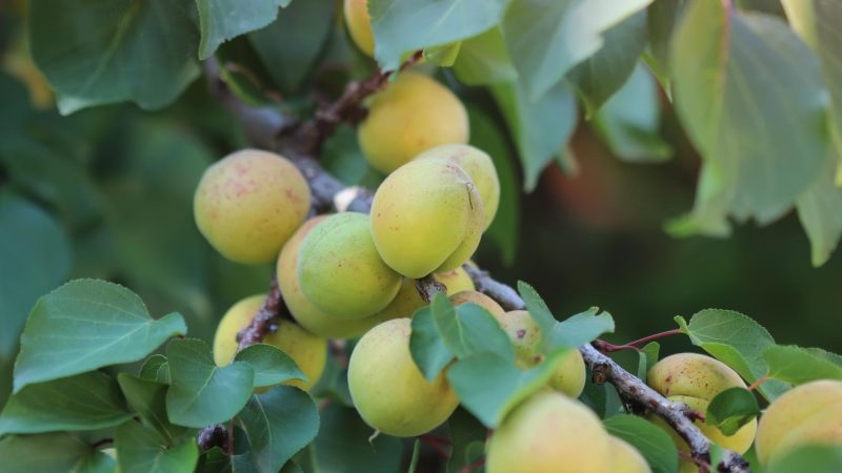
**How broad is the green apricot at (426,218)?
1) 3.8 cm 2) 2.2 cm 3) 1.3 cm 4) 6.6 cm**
1)

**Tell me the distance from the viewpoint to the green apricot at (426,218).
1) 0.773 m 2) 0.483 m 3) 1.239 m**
2)

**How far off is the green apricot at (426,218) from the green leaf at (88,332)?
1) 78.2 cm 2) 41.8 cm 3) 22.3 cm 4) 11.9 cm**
4)

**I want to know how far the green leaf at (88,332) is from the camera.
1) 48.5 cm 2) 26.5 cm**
1)

